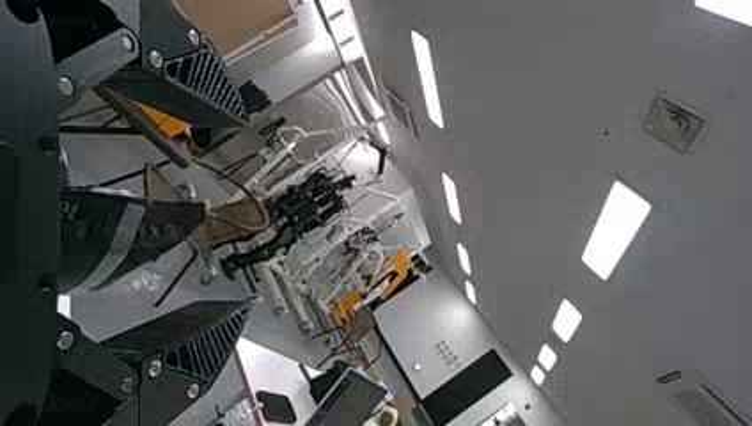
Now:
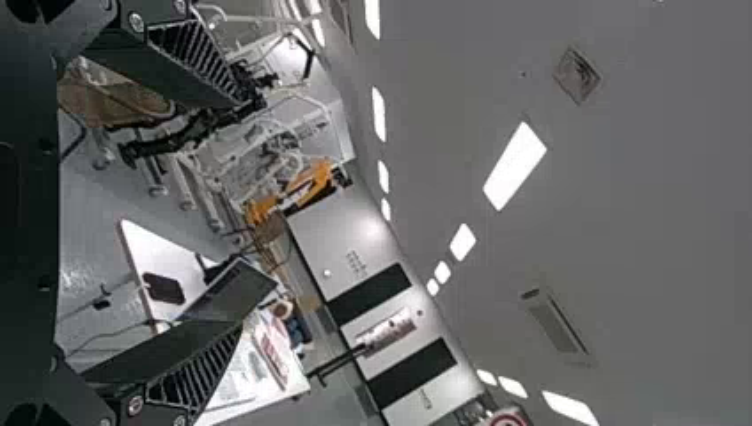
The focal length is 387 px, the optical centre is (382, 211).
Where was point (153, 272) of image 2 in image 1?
[264, 389]
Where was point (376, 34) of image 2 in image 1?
[440, 124]
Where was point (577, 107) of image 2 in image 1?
[681, 156]
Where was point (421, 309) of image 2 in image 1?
[528, 402]
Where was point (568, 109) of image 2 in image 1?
[669, 160]
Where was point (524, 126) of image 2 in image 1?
[618, 186]
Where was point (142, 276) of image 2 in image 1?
[256, 395]
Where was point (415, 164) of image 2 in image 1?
[498, 241]
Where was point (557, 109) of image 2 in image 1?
[655, 162]
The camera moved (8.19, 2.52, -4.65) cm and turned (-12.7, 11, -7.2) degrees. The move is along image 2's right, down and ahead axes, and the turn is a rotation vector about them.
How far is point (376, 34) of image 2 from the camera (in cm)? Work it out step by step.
Same point in image 1: (440, 124)
Lens distortion: small
Corrected for the turn = (440, 124) rotated by (12.7, -11, 7.2) degrees = (383, 33)
Shift in x = 383 − 376 = 7 px, too small to triangulate
Depth ≈ 452.3 cm
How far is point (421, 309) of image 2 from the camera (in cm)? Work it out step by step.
Same point in image 1: (528, 402)
Lens distortion: small
Corrected for the turn = (528, 402) rotated by (12.7, -11, 7.2) degrees = (423, 309)
Shift in x = 423 − 421 = 2 px, too small to triangulate
Depth ≈ 934.1 cm
